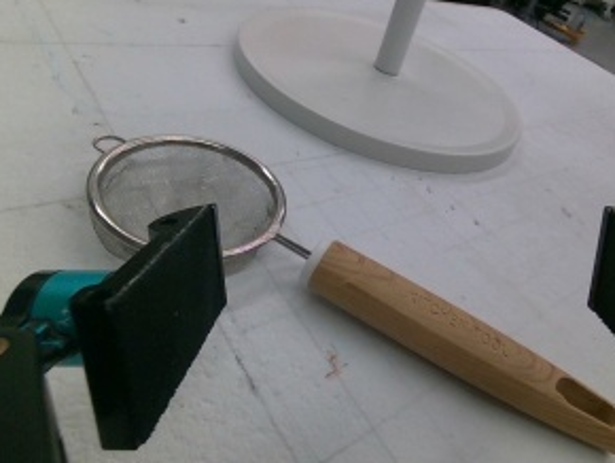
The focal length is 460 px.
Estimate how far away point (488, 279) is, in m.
0.210
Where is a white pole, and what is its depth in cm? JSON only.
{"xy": [408, 9], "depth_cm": 30.3}
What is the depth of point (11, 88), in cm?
20.7
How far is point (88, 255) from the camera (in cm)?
15.4
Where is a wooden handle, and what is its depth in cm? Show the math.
Location: (403, 311)
Edge pixels: (455, 375), (485, 323)
Apparent span = √((485 − 455)² + (375 − 323)²) = 60 px
True span ≈ 2.1 cm
Depth = focal length × true span / apparent span = 460 × 2.1 / 60 = 16.1 cm
